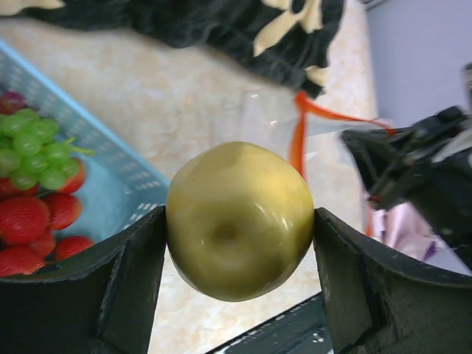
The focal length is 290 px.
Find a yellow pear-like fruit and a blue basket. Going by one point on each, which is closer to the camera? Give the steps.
Yellow pear-like fruit: pixel (240, 209), depth ~ 11.1 cm
Blue basket: pixel (123, 188), depth ~ 33.7 cm
Compare the depths: 11.1 < 33.7
Answer: yellow pear-like fruit
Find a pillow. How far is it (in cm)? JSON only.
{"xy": [279, 38], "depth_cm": 40.7}
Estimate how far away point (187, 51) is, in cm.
41.7
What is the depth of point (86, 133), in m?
0.269
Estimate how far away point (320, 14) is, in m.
0.401
